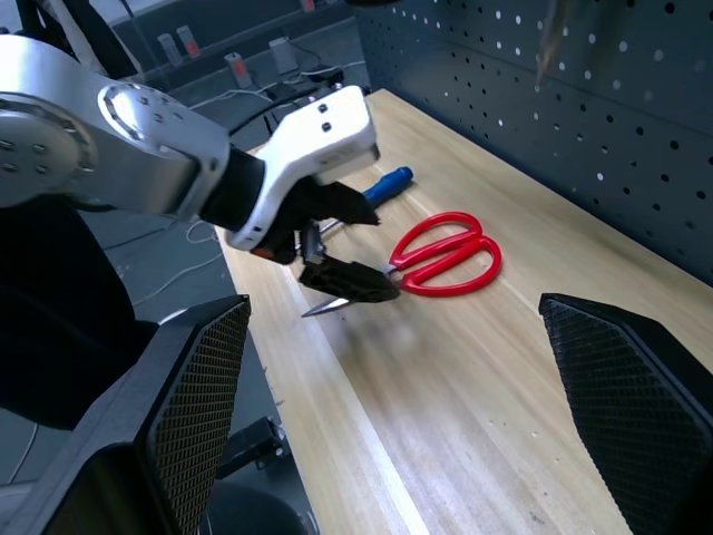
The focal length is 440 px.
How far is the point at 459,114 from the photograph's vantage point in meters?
0.482

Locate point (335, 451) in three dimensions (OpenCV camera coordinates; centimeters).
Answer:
(-1.0, 11.5, 27.5)

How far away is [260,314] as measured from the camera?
37.8cm

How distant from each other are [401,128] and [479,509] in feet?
1.398

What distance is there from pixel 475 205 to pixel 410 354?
0.166 metres

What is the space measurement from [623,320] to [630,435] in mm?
19

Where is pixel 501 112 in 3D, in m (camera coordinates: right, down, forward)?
(0.141, -0.146, 0.409)

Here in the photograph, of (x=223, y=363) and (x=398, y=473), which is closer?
(x=223, y=363)

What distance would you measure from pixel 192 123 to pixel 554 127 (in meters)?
0.276

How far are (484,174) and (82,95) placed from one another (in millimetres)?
342

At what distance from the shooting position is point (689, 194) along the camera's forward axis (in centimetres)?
26.8

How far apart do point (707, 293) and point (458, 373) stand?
16.7 cm

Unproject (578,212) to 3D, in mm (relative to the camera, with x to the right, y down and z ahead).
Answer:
(187, -46, 358)

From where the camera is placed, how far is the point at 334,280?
0.939 ft

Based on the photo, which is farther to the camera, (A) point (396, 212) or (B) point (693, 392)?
(A) point (396, 212)

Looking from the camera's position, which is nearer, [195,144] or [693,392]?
[693,392]

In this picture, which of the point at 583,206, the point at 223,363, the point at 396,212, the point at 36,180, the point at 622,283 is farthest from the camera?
the point at 396,212

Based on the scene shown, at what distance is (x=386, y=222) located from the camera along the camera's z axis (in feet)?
1.378

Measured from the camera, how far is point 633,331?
0.074 m

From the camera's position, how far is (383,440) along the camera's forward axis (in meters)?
0.271

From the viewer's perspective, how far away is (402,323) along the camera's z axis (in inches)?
13.01

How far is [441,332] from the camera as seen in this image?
12.40 inches

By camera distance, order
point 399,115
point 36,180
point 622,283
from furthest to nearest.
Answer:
point 399,115 > point 622,283 > point 36,180
